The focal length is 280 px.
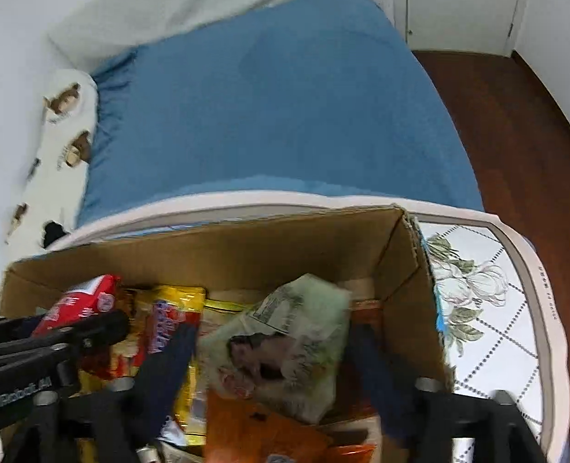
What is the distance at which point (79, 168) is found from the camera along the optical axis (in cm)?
84.2

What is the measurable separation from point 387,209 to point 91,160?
1116mm

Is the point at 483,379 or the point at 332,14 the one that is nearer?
the point at 483,379

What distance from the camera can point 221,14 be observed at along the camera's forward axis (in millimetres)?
1003

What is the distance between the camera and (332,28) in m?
0.821

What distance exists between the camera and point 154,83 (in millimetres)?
926

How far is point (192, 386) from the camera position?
0.167 meters

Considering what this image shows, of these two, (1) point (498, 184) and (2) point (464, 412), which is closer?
(2) point (464, 412)

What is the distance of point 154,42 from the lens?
1.059m

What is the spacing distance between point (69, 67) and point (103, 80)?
318 millimetres

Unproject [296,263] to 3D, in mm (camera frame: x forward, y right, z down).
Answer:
(180, 7, 21)

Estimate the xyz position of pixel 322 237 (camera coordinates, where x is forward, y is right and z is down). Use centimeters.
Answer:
(14.9, 2.0, 0.3)

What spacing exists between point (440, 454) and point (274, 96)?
2.749ft

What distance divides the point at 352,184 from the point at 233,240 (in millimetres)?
496

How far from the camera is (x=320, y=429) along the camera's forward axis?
0.173 m

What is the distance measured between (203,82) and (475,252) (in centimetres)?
94.3

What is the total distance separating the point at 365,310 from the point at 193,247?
12.8 centimetres

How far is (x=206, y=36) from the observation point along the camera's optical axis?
3.173ft

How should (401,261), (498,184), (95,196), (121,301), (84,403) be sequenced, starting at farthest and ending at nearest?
(498,184) → (95,196) → (121,301) → (401,261) → (84,403)

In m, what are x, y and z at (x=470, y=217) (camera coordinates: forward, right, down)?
(0.293, 0.228, -0.021)

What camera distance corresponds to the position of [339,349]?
0.551 ft

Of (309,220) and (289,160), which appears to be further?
(289,160)

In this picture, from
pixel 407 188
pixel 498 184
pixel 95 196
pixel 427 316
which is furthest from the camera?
pixel 498 184
